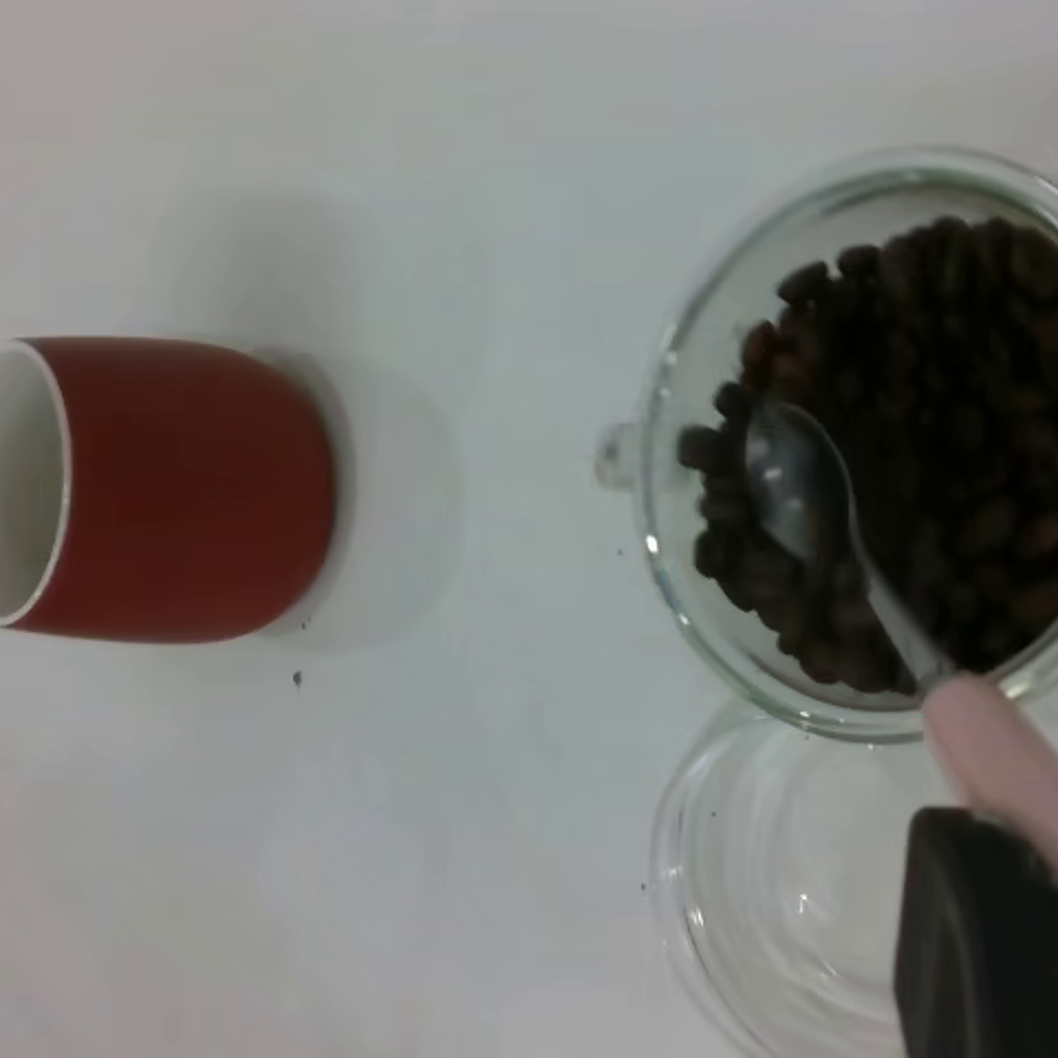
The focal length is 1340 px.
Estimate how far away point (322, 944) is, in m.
0.410
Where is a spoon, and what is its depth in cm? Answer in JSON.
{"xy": [796, 474], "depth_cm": 21.0}
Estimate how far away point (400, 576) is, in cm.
38.9
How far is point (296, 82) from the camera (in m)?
0.426
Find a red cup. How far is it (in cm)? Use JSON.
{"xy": [142, 483], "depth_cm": 36.2}
